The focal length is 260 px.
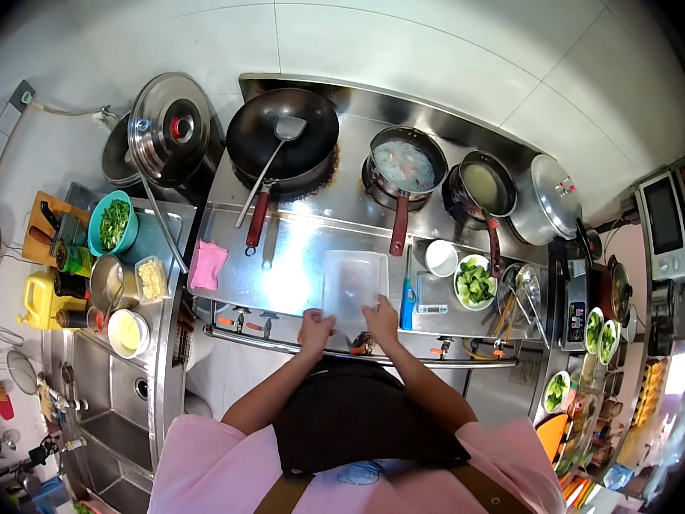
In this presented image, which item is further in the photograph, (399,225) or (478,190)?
(478,190)

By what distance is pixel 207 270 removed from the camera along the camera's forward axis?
0.704 metres

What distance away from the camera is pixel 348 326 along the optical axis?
1422mm

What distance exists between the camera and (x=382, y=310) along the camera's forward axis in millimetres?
597

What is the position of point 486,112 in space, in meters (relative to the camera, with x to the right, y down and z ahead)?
(0.524, -0.519, 0.739)

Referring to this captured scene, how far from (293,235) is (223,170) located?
32.3cm

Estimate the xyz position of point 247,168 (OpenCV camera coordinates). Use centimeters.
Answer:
(-26.5, -25.0, 67.9)

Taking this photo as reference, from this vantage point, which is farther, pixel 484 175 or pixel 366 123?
pixel 366 123

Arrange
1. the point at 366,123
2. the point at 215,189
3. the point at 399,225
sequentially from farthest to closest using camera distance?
1. the point at 366,123
2. the point at 215,189
3. the point at 399,225

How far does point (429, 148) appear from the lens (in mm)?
774

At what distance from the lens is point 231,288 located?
74.6cm

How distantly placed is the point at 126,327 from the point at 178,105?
756mm

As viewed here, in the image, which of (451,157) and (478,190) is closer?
(478,190)

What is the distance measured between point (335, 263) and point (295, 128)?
46.6cm

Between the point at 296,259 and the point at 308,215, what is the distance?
0.136m

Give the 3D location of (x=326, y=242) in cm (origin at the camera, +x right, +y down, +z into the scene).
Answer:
(-4.8, -4.3, 79.4)

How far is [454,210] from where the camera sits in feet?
2.565

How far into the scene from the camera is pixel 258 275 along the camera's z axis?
764 millimetres

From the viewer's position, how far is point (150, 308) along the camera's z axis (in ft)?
2.168

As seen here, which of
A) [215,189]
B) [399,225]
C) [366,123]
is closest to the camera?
[399,225]

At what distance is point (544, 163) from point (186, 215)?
1199 millimetres

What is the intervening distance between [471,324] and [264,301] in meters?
0.692

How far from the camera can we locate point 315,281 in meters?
0.791
